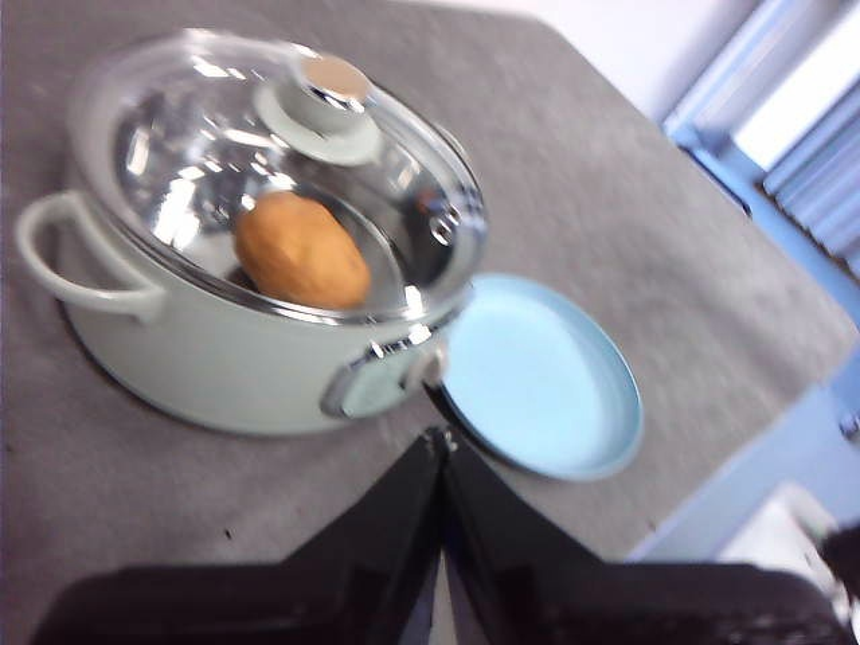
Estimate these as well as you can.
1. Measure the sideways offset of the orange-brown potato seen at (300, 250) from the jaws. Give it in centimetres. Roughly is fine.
That's 8 centimetres left.
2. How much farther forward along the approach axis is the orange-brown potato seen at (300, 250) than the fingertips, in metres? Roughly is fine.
0.24 metres in the pointing direction.
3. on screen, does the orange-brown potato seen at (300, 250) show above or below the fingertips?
In the picture, the orange-brown potato seen at (300, 250) is above the fingertips.
